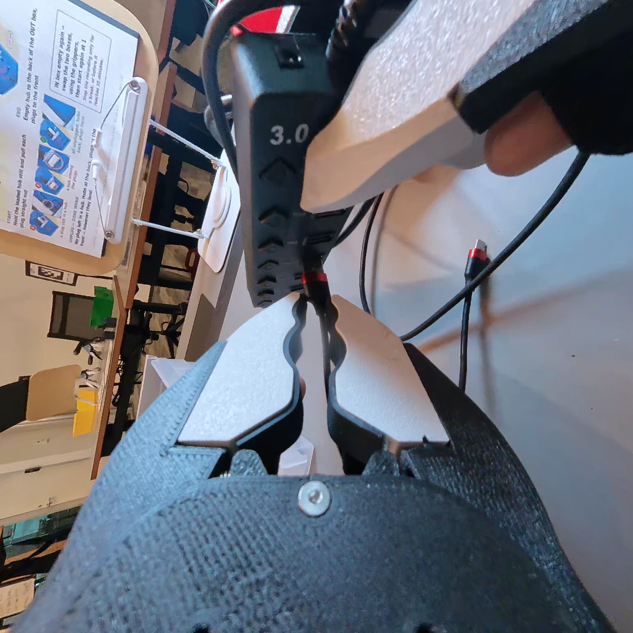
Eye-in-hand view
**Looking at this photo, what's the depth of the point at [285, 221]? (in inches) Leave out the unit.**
4.1

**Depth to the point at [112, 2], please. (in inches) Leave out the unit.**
12.3

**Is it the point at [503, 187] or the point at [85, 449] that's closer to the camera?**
point at [503, 187]

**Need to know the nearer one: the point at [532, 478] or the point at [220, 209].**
point at [532, 478]

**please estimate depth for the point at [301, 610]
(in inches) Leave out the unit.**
1.5

